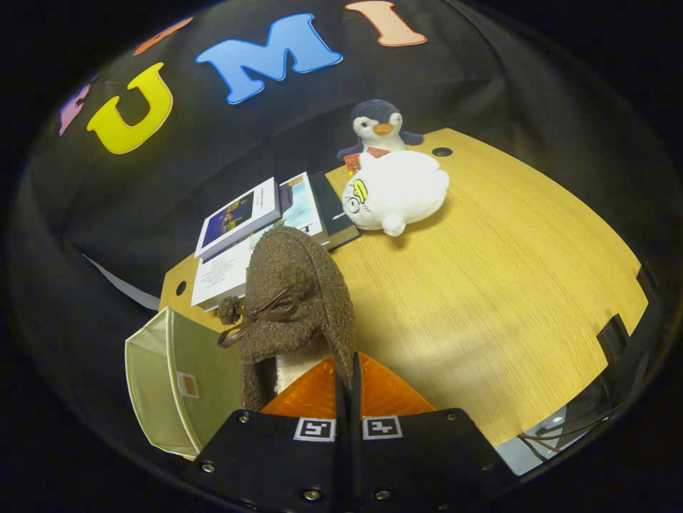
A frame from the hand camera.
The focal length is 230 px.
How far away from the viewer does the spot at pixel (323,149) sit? 25.4 in
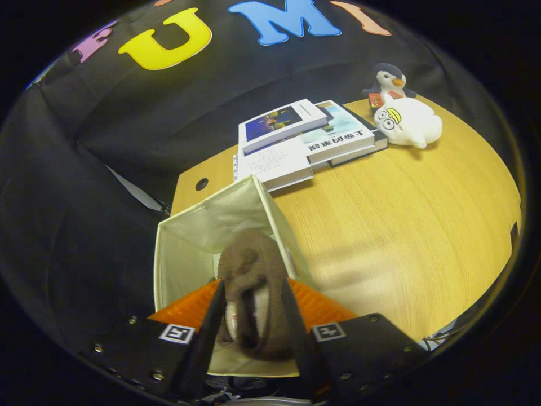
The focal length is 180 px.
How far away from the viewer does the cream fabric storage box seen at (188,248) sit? 12.4 in
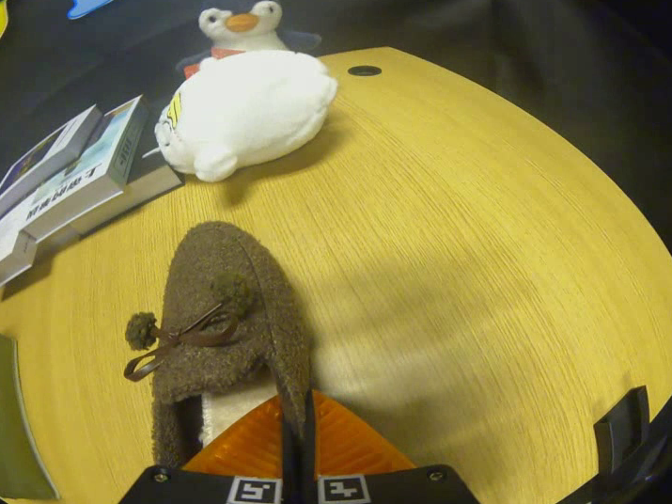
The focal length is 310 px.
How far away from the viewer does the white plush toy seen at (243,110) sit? 9.2 in
